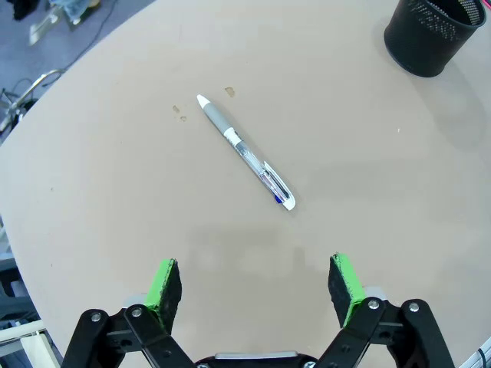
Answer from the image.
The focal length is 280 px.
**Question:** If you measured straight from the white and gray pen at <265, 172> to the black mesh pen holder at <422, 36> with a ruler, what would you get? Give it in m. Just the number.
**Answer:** 0.192

